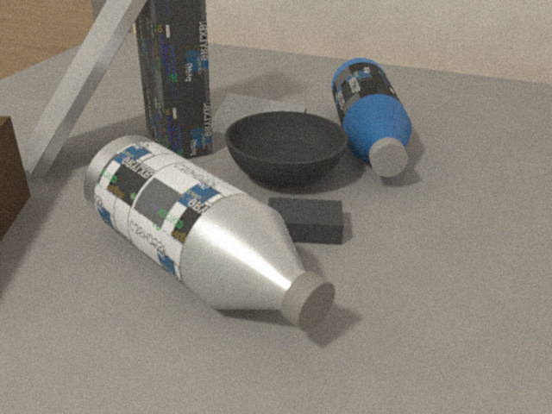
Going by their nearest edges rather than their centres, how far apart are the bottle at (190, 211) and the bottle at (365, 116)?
13.2 cm
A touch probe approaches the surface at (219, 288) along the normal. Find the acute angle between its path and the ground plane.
0°
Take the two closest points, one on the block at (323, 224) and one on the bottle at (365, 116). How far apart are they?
5.2 cm
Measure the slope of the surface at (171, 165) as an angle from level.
4°
